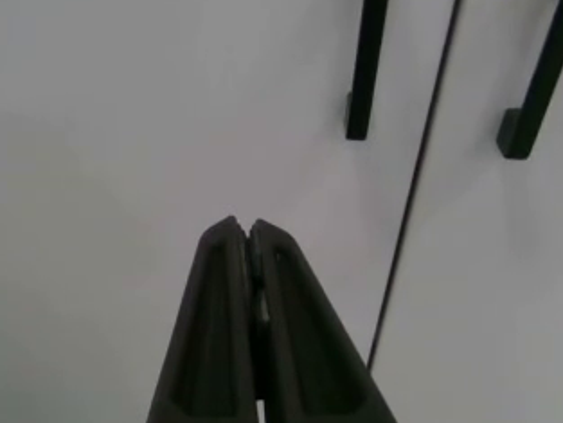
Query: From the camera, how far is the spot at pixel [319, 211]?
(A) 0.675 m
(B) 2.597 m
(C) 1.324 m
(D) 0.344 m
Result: D
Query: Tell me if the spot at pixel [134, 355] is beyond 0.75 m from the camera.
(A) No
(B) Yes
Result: A
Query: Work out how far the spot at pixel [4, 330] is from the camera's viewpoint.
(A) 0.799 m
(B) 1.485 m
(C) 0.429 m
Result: C
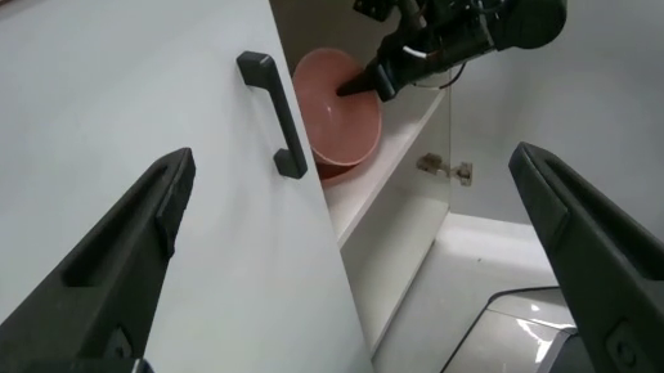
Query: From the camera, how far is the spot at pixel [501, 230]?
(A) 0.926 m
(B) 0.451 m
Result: A
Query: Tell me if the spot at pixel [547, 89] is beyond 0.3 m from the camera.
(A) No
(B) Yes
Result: B
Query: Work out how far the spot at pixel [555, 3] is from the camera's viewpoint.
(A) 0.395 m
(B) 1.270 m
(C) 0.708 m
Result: A
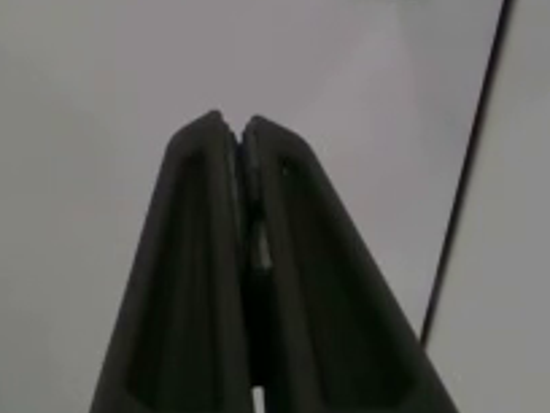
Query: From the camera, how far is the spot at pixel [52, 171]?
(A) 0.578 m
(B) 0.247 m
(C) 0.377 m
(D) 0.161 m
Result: C
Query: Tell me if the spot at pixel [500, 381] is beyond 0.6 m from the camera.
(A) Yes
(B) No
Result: B
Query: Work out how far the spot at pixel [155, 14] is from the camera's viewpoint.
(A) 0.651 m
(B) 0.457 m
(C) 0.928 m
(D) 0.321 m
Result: D
